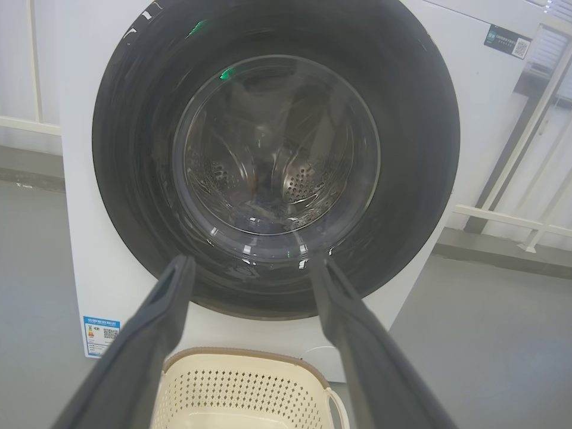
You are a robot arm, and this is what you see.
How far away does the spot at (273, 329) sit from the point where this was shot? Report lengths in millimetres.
569 millimetres.

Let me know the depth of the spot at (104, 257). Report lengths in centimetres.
46.1 centimetres.

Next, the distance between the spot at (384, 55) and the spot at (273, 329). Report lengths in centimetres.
48.6 centimetres.

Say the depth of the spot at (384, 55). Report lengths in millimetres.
351 millimetres.

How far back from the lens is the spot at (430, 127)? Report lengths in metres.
0.384 metres.

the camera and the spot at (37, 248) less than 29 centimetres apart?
No.

